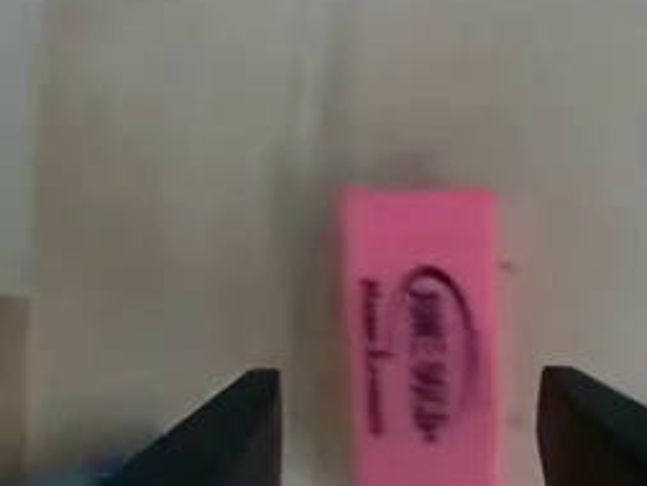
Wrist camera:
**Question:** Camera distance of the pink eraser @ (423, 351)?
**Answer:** Roughly 11.8 cm from the viewpoint.

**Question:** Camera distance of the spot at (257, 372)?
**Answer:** Roughly 10.3 cm from the viewpoint.

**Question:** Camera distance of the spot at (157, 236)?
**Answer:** Roughly 12.0 cm from the viewpoint.

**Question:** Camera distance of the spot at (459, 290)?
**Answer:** Roughly 11.7 cm from the viewpoint.

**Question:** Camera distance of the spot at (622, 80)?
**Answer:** Roughly 11.6 cm from the viewpoint.

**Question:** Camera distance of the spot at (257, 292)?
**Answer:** Roughly 12.0 cm from the viewpoint.

